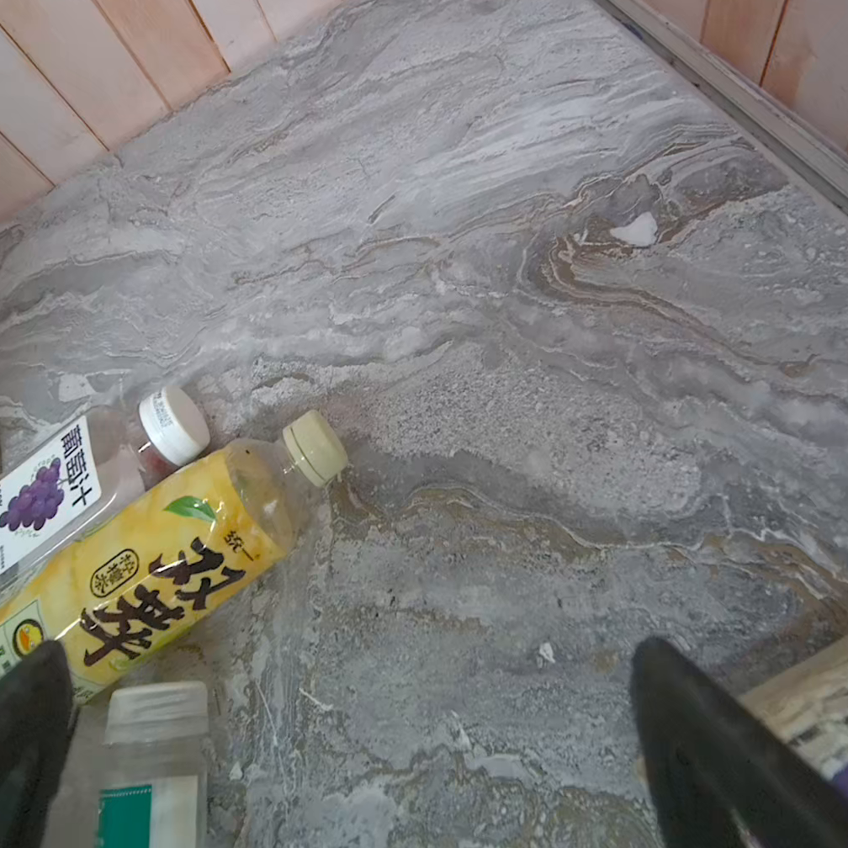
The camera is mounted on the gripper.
### Reading the camera's view from left to right, is the gripper reached before the white-capped bottle at x=110, y=454?
[A] no [B] yes
A

### When packing items in order from the camera's right side to its left side, would the gripper be packed before the yellow-labelled bottle at x=127, y=587?
[A] no [B] yes
B

### If the gripper moved sideways into the yellow-labelled bottle at x=127, y=587, which side of the gripper, left or right, would lead into the contact, as the camera sees it?
[A] left [B] right
A

